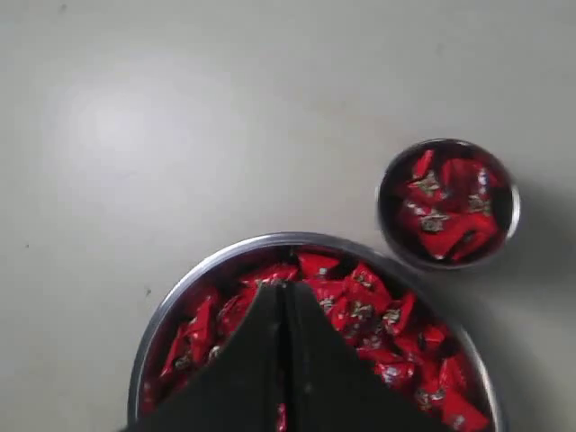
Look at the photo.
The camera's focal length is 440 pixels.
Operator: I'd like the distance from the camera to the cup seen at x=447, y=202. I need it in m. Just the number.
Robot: 0.22
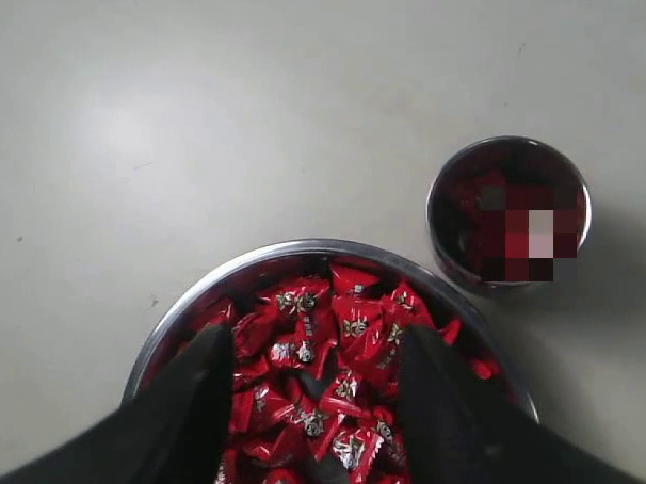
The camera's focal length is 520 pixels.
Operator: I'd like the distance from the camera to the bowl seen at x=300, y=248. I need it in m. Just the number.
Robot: 0.29
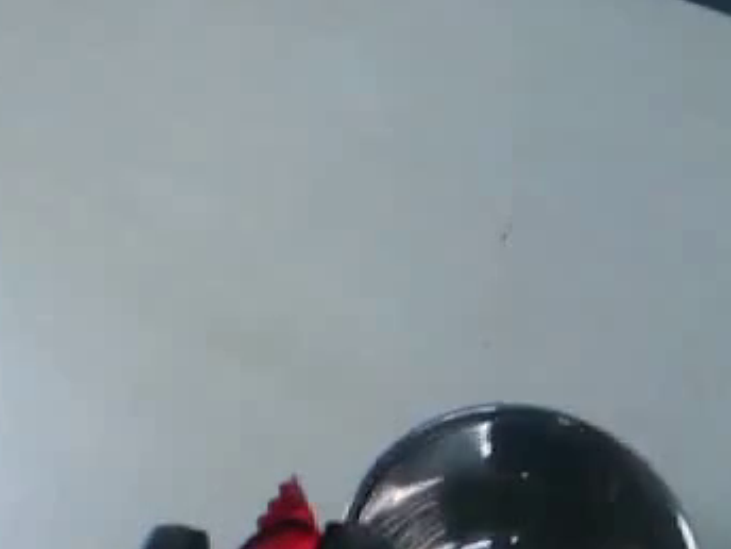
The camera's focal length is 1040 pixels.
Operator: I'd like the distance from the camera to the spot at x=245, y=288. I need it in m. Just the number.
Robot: 0.31
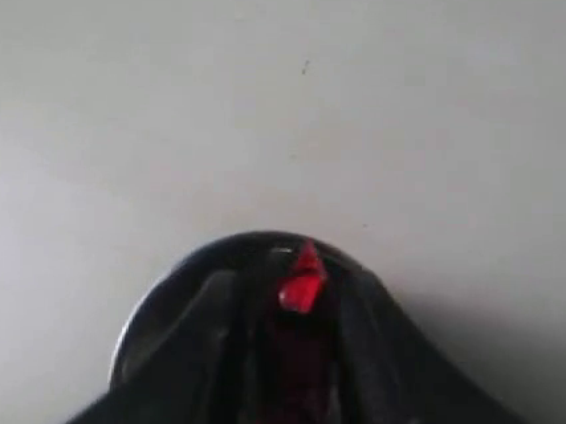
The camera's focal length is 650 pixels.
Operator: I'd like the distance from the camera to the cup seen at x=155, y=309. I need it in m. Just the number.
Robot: 0.14
